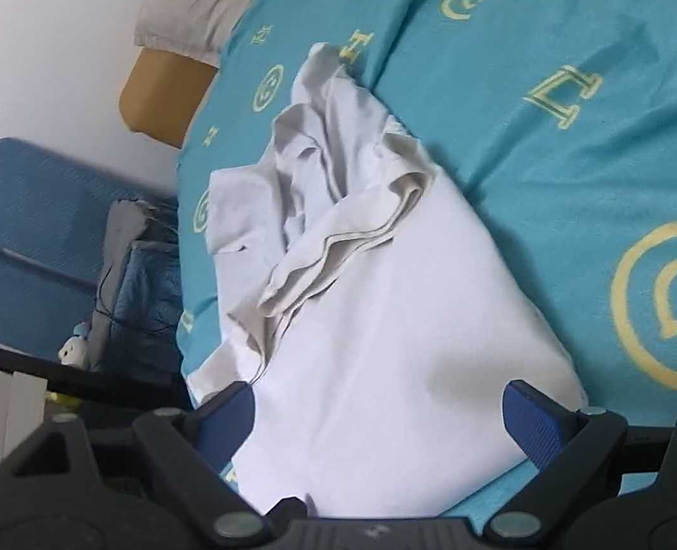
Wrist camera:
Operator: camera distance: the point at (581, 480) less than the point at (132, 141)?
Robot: Yes.
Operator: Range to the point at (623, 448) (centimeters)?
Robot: 8
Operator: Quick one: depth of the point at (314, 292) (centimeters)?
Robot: 31
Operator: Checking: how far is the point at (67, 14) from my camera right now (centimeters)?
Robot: 95
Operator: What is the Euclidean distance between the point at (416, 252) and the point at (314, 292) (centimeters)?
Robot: 8
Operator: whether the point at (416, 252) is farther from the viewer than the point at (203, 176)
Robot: No.
